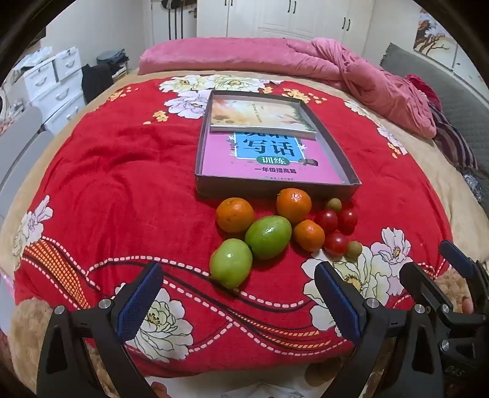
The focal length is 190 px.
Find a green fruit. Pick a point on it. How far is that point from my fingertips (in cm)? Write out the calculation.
Where the fingertips would meet: pixel (240, 258), depth ≈ 13.1 cm
Green fruit: pixel (269, 235), depth ≈ 18.3 cm
Forward = object depth - fingertip depth = 18.3 - 13.1 = 5.2 cm
Right of the fingertips ≈ 2.8 cm
Down from the fingertips ≈ -0.9 cm
Straight-line distance = √(forward² + right² + down²) = √(5.2² + 2.8² + (-0.9)²) = 6.0 cm
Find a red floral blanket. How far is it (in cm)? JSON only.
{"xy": [116, 202], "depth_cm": 21.0}
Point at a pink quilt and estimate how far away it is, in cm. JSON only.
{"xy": [321, 60], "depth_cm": 61.2}
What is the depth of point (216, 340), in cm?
15.1
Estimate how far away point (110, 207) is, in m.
0.205
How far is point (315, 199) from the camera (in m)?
0.242
